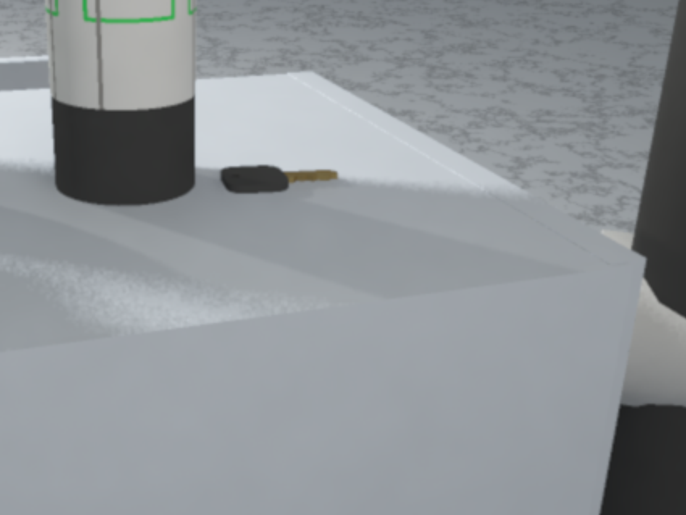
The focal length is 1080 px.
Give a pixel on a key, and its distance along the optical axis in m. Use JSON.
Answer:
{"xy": [268, 178], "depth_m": 0.465}

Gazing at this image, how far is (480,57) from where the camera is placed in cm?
233.8

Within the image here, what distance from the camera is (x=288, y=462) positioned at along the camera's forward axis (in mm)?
372

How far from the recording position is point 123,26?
40.7 cm

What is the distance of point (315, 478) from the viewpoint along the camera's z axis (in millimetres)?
380

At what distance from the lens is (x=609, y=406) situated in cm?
43.1

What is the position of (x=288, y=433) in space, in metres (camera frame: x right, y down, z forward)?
(-0.019, 0.060, 0.368)

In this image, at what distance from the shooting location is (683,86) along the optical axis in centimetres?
55.4

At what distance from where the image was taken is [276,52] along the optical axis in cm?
230.3

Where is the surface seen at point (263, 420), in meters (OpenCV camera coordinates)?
(-0.027, 0.055, 0.361)

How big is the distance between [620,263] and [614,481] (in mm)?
306

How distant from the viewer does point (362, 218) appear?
0.43 meters
